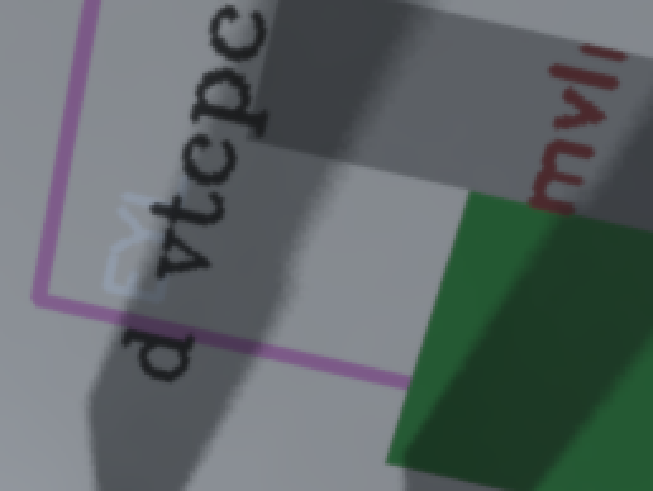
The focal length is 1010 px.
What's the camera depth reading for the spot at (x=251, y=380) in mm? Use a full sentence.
The estimated depth of the spot at (x=251, y=380) from the camera is 98 mm.
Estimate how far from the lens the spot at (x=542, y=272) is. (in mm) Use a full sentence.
The spot at (x=542, y=272) has a depth from the camera of 96 mm.
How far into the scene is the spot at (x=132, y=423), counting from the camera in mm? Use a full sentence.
In this image, the depth of the spot at (x=132, y=423) is roughly 99 mm.
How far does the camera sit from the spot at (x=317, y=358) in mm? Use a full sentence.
The distance from the camera to the spot at (x=317, y=358) comes out to 98 mm.
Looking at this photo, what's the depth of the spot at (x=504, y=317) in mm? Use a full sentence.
From the lens, the spot at (x=504, y=317) is about 98 mm away.
